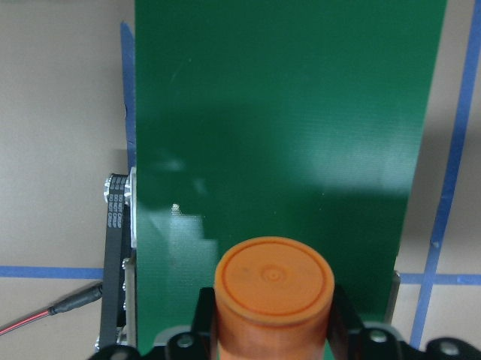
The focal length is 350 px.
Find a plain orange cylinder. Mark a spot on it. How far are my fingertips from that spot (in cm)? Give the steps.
Where the fingertips would meet: pixel (269, 306), depth ≈ 16.0 cm
Plain orange cylinder: pixel (274, 285), depth ≈ 13.8 cm
Forward = object depth - fingertip depth = 13.8 - 16.0 = -2.2 cm
Right of the fingertips ≈ 0.0 cm
Down from the fingertips ≈ -1.6 cm
Total distance = √(forward² + right² + down²) = √((-2.2)² + 0.0² + (-1.6)²) = 2.7 cm
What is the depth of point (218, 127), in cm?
17.9
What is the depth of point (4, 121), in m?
0.244
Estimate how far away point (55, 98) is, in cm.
24.1
